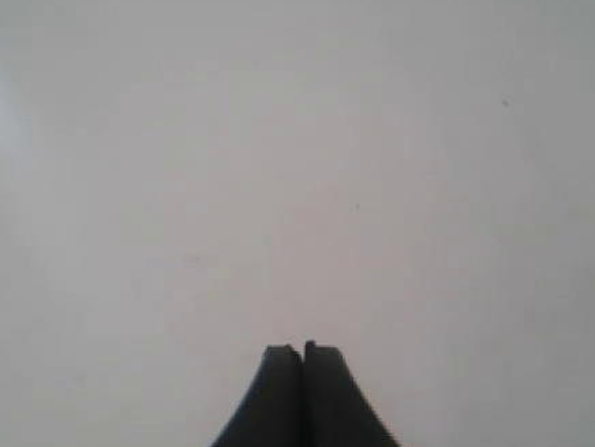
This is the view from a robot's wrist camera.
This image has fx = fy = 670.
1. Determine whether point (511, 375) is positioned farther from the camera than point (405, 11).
No.
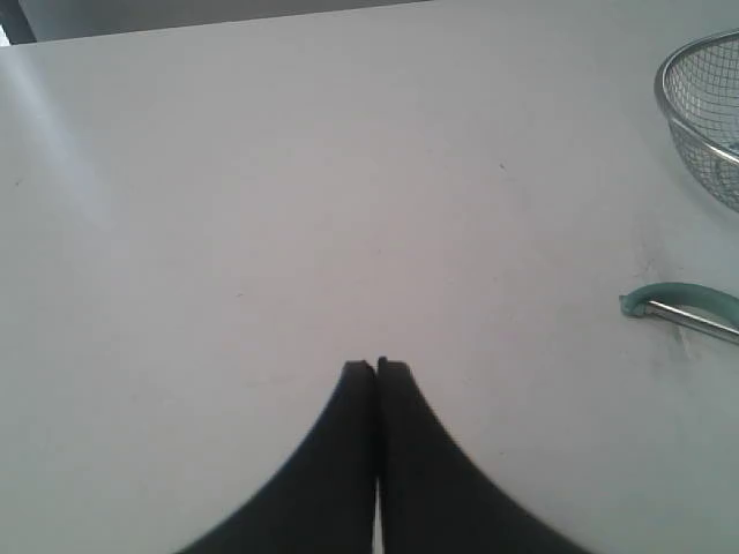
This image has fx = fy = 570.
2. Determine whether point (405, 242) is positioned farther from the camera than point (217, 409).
Yes.
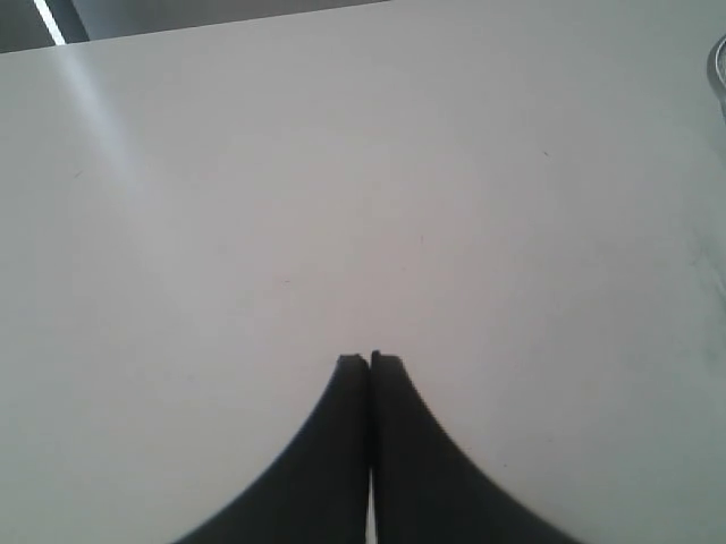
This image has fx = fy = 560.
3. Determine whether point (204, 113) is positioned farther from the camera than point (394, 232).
Yes.
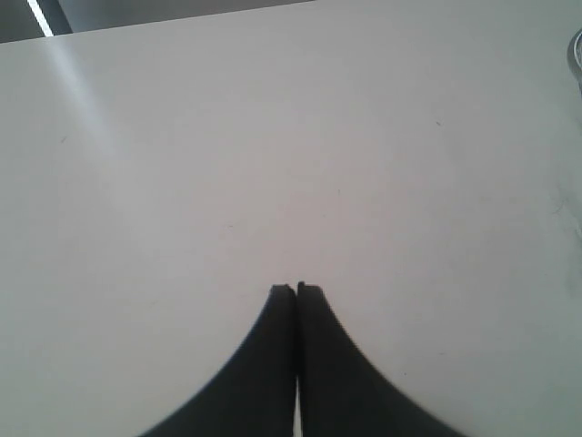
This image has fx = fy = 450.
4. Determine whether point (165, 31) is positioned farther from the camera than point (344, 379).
Yes.
